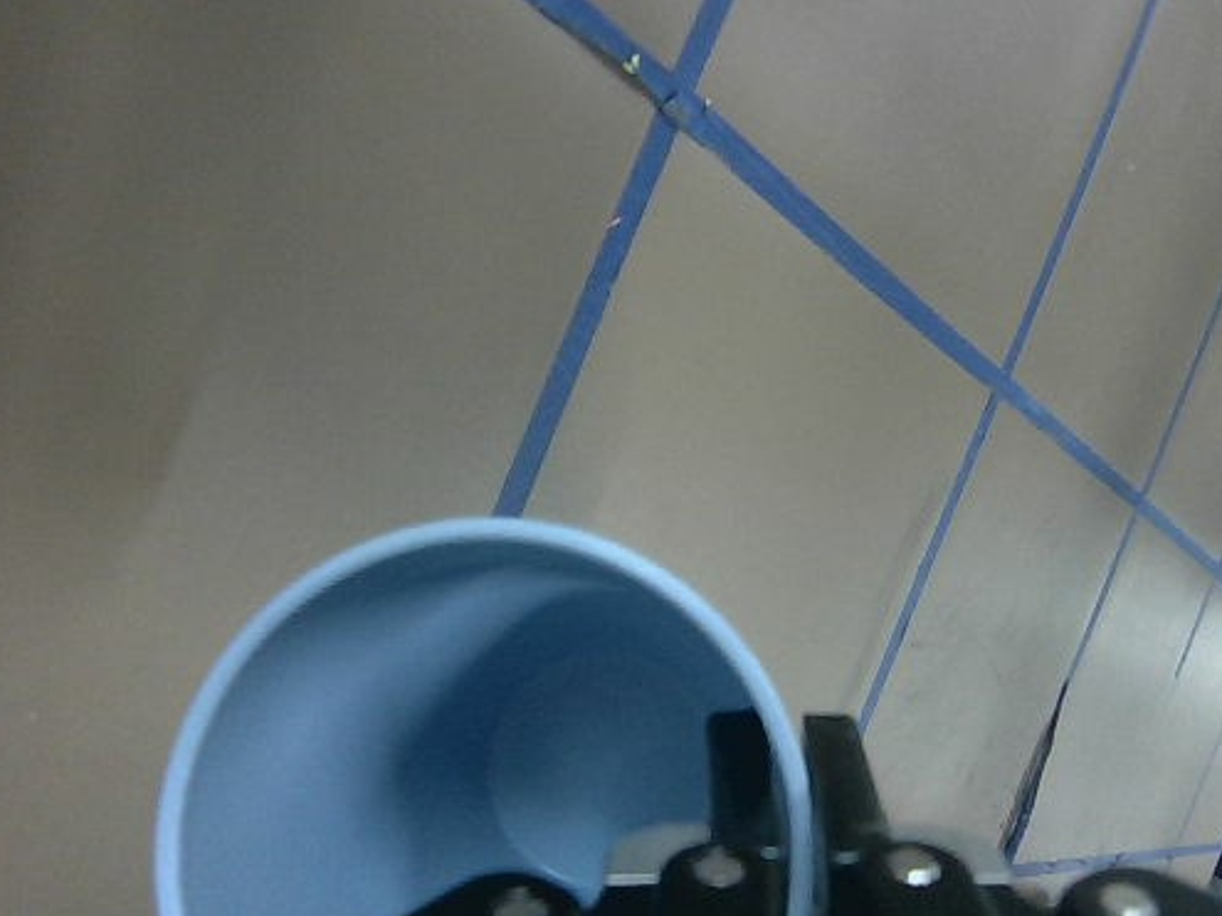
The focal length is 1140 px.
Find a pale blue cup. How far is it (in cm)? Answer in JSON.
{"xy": [480, 695], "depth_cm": 21.3}
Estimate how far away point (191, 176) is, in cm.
21.8
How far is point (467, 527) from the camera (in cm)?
15.3
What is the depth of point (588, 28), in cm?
28.1
